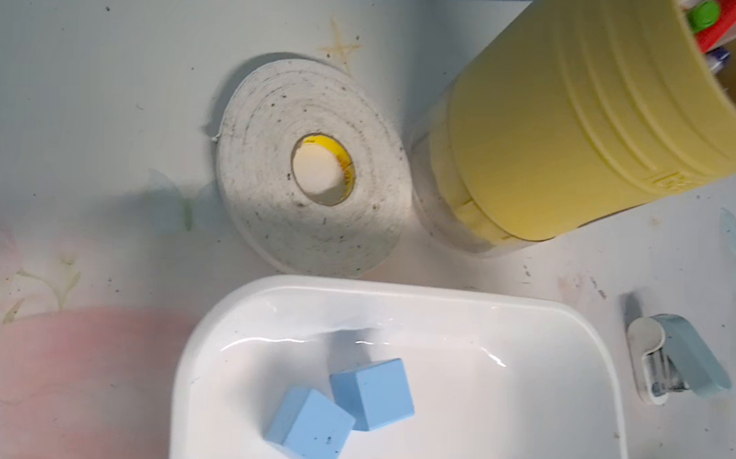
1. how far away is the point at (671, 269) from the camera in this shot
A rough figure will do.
Approx. 44 cm.
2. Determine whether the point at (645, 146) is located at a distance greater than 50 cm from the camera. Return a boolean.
False
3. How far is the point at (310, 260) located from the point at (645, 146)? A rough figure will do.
Approx. 16 cm.
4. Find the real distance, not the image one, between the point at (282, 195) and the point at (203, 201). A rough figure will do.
Approx. 4 cm.
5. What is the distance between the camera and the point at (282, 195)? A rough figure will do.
Approx. 26 cm.
